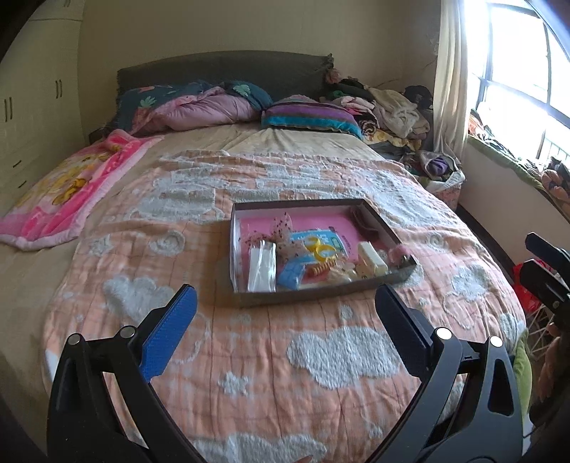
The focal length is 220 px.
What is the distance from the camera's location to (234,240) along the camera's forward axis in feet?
1.269

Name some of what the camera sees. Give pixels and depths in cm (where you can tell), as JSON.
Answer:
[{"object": "orange hair clip", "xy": [321, 267], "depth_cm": 34.2}, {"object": "orange cloud-patterned blanket", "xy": [249, 356], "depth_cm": 23.3}, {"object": "cream box", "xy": [372, 258], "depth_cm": 32.8}, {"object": "blue packet", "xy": [290, 274], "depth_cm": 31.3}, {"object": "clear plastic sleeve", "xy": [263, 265]}, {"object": "folded quilt", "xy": [200, 107], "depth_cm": 109.9}]

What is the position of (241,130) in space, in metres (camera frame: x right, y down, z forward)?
(-0.244, -0.551, 1.151)

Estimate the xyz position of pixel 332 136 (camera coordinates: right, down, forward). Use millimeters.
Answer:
(269, -504, 1135)

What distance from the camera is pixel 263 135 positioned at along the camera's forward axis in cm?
103.0

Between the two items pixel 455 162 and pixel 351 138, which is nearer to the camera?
pixel 351 138

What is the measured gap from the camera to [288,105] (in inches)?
46.15

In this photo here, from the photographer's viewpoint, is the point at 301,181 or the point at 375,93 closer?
the point at 301,181

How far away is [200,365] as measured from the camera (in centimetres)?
21.4

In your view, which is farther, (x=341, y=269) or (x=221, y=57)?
(x=221, y=57)

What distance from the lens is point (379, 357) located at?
0.239 metres

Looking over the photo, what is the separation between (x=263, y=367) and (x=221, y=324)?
0.261 ft

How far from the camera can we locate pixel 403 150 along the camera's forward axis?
5.220 ft

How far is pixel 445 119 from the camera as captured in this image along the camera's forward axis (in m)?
1.334

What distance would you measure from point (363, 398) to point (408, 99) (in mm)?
2284

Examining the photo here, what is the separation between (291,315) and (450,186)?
5.108ft

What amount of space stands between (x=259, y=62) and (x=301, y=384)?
87.30 inches

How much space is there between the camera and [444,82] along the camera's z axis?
3.843 feet
